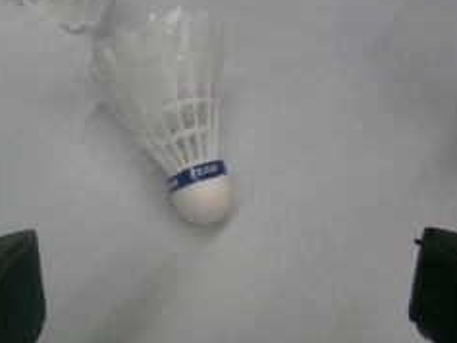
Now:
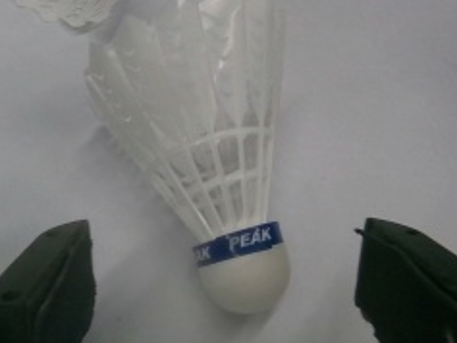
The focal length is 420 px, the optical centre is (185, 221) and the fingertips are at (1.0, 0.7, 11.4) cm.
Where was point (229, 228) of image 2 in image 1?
[190, 164]
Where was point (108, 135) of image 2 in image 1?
[105, 108]
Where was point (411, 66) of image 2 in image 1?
[331, 52]
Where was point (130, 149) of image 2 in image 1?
[121, 116]
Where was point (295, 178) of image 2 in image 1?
[241, 136]
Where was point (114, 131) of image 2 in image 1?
[109, 105]
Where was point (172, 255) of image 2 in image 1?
[153, 190]
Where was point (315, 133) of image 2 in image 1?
[256, 105]
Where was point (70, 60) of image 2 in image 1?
[73, 55]
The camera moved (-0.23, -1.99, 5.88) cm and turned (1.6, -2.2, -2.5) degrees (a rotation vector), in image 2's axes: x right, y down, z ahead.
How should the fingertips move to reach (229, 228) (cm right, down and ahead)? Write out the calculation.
In image 1: (190, 164)
Lens distortion: small
Without the rotation = (190, 164) rotated by (-1.6, 2.2, 2.5) degrees = (208, 176)
Disparity in y = 176 − 228 = -52 px
Pixels from centre = 176 − 221 = -45 px
Depth = (focal length × move down − pixels from centre × move ahead) ÷ disparity = (420 × (-1.99) − (-45) × 5.88) ÷ (-52) = (-835.8 − (-264.6)) ÷ (-52) = -571.2 ÷ (-52) = 11.0 cm
Right of the camera = (x − centre x) × depth ÷ focal length = (229 − 185) × 11.0 ÷ 420 = 1.2 cm
Down from the camera = (y − centre y) × depth ÷ focal length = (228 − 221) × 11.0 ÷ 420 = 0.2 cm
Offset = (right, down, depth) − fingertips = (1.2, 0.2, 11.0) − (1.0, 0.7, 11.4) = (0.2, -0.5, -0.4) cm
Would the fingertips close on that exact spot? yes
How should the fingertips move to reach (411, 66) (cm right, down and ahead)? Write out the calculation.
In image 1: (331, 52)
Lens distortion: small
Without the rotation = (331, 52) rotated by (-1.6, 2.2, 2.5) degrees = (355, 70)
Disparity in x = 355 − 411 = -56 px
Pixels from centre = 355 − 185 = 170 px
Depth = (focal length × move right − pixels from centre × move ahead) ÷ disparity = (420 × (-0.23) − 170 × 5.88) ÷ (-56) = (-96.6 − 999.6) ÷ (-56) = -1096.2 ÷ (-56) = 19.6 cm
Right of the camera = (x − centre x) × depth ÷ focal length = (411 − 185) × 19.6 ÷ 420 = 10.5 cm
Down from the camera = (y − centre y) × depth ÷ focal length = (66 − 221) × 19.6 ÷ 420 = -7.2 cm
Offset = (right, down, depth) − fingertips = (10.5, -7.2, 19.6) − (1.0, 0.7, 11.4) = (9.5, -7.9, 8.2) cm
Would the fingertips close on that exact spot? no
